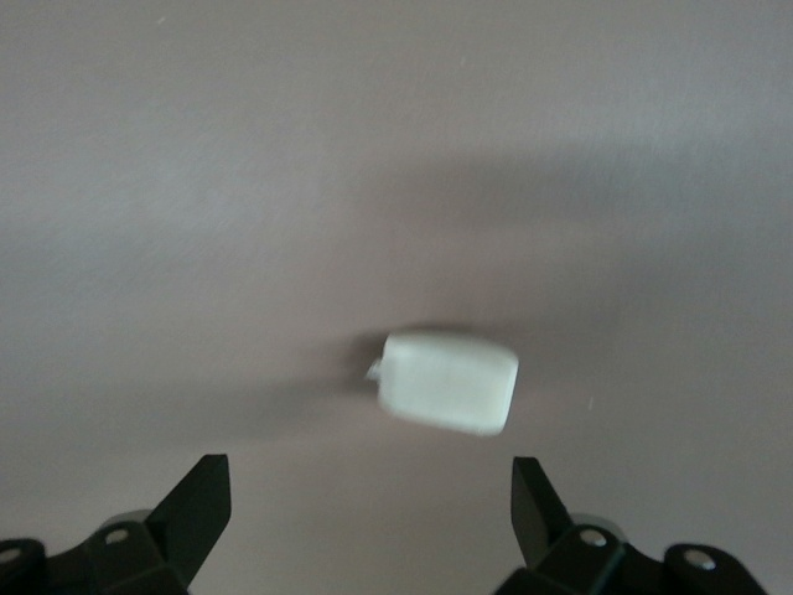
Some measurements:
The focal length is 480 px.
**Question:** How much should the claw move across and up or down to aim at the bun at <446, 381> (centimeters)? Just the number. Use signs: + is left and down.
**Answer:** [-3.1, -2.2]

**Question:** How far is the bun at <446, 381> beyond where the jaws currently end, along the gripper axis (centimeters)? Just the number.
**Answer:** 5.5

